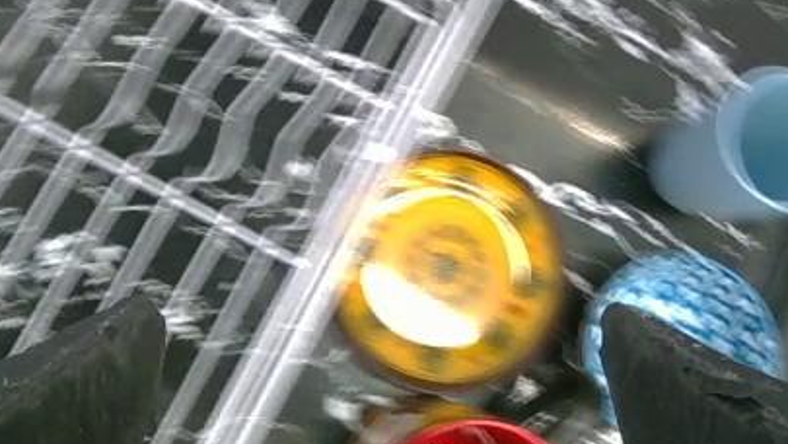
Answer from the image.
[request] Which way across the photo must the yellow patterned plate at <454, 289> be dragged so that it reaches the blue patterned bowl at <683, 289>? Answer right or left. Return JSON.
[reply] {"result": "right"}
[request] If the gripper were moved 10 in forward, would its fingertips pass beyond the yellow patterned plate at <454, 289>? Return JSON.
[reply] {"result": true}
